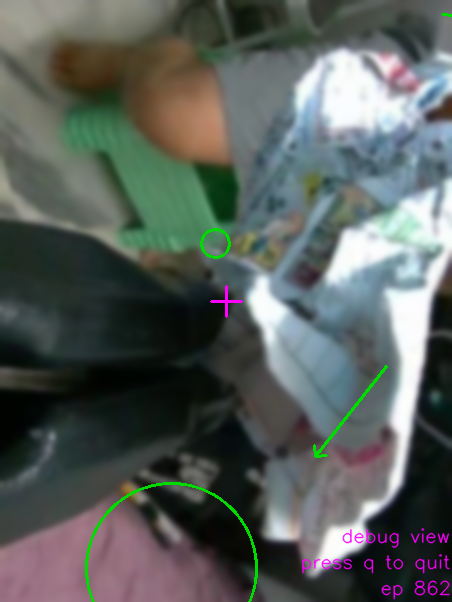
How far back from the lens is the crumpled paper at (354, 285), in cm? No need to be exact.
8 cm.

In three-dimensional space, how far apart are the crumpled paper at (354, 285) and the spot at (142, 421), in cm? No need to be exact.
4 cm.

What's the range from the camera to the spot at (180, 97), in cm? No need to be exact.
64 cm.

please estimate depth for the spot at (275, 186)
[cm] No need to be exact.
11 cm.

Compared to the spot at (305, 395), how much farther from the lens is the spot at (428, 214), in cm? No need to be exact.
3 cm.

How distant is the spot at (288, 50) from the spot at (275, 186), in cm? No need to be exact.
63 cm.

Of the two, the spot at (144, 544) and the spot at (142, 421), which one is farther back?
The spot at (144, 544).

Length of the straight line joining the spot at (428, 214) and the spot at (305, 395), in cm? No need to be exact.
5 cm.

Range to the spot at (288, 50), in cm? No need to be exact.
67 cm.

